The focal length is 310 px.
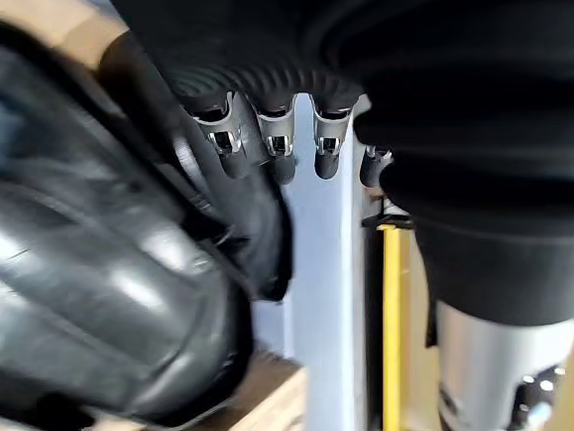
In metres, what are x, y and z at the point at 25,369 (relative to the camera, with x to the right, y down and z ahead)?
(-0.138, 0.081, 0.162)

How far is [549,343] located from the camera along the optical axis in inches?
2.07

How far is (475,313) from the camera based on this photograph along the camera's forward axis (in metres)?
0.057

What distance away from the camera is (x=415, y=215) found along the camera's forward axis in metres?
0.061

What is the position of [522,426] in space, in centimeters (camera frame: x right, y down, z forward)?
(4.8, 4.2, 5.8)

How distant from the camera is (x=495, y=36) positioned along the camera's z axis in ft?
0.137

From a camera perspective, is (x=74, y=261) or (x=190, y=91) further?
(x=74, y=261)

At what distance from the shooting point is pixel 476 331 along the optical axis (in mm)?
58

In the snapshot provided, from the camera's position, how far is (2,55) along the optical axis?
139 mm

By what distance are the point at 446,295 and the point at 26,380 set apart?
0.689 ft

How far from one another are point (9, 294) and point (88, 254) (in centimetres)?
3.9

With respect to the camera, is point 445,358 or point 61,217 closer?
point 445,358

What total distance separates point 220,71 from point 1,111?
0.392 feet

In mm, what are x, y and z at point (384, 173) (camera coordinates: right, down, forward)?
(21, -9, 69)

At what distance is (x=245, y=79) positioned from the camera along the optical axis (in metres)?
0.091

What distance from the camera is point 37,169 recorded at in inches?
6.22

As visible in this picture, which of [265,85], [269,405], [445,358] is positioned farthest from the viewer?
[269,405]

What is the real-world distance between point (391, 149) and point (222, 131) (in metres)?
0.092

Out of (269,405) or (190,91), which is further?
(269,405)

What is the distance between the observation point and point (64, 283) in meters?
0.176

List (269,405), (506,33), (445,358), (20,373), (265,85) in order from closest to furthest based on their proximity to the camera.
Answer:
(506,33), (445,358), (265,85), (20,373), (269,405)

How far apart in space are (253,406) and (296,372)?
3.31 inches

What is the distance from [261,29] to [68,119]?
0.455 ft
